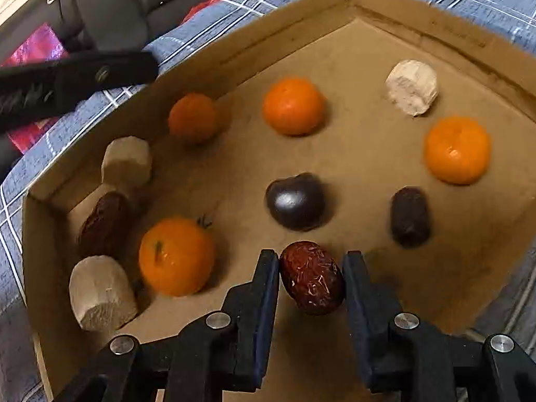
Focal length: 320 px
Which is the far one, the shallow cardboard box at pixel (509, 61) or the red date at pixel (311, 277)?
I think the shallow cardboard box.
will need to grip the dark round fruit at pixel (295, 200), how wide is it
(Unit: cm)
Maybe 2.7 cm.
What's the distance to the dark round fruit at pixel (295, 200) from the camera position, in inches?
Depth: 5.3 in.
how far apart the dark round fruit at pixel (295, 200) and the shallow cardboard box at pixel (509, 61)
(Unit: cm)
approx 14.9 cm
